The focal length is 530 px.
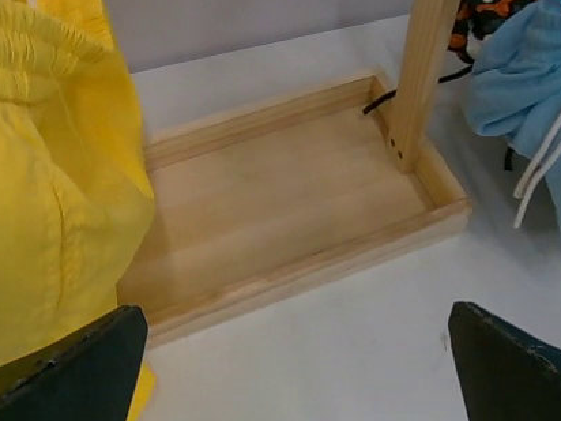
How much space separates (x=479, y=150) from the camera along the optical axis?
669 millimetres

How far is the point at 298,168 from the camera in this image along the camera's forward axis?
0.67 m

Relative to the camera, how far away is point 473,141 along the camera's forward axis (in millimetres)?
678

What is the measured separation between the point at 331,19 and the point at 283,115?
0.21 metres

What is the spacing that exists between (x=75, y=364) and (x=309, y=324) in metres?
0.47

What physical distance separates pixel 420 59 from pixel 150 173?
0.35 m

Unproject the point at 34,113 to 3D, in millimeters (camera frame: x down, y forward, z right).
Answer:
(-50, 286, -128)

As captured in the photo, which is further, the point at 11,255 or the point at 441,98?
the point at 441,98

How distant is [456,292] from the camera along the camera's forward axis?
1.872ft

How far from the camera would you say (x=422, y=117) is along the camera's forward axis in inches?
22.64

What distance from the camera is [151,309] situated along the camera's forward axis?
1.881ft

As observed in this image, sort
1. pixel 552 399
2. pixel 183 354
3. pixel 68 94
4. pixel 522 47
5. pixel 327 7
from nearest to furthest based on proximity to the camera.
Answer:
1. pixel 552 399
2. pixel 68 94
3. pixel 522 47
4. pixel 183 354
5. pixel 327 7

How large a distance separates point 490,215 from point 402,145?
135 mm

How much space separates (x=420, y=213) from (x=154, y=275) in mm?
314

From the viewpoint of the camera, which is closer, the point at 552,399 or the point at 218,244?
the point at 552,399

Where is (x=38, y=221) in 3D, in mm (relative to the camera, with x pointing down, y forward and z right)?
(5, 235, -105)

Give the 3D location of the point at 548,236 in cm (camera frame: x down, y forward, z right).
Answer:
(2.9, 60.2, 31.2)

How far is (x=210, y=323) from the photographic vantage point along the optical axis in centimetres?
55.5

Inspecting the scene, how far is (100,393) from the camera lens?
0.12 meters

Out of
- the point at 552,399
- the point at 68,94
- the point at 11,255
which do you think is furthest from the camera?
the point at 68,94

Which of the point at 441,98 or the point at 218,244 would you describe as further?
the point at 441,98

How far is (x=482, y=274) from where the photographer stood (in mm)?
580

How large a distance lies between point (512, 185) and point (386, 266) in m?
0.20
